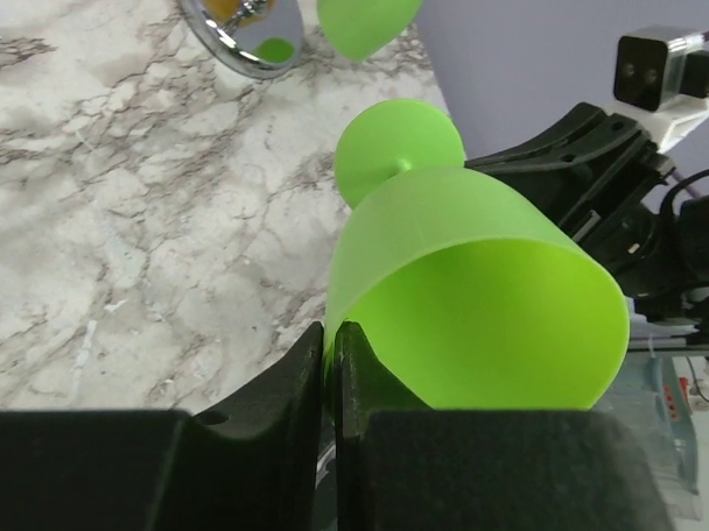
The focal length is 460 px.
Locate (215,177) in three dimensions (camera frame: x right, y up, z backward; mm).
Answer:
(-135, 85, -442)

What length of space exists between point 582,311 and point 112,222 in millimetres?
354

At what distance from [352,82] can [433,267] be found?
0.49m

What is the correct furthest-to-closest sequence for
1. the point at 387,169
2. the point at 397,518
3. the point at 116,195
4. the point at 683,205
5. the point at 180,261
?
the point at 180,261
the point at 116,195
the point at 683,205
the point at 387,169
the point at 397,518

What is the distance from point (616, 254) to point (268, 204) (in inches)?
12.81

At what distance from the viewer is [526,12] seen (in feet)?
2.23

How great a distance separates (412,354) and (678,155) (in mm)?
684

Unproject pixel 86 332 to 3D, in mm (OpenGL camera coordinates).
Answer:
(-204, -51, -344)

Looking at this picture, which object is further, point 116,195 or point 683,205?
point 116,195

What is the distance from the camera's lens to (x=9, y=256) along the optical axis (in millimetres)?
318

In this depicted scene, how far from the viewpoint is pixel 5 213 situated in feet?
1.05

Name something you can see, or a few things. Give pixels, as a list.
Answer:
- glass (478, 303)

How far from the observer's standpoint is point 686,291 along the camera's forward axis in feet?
1.07

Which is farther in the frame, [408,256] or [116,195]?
[116,195]

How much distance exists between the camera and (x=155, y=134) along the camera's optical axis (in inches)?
16.04

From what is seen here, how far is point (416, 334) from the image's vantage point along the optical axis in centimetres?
18.2

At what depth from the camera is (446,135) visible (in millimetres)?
253

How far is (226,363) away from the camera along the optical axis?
1.381 ft
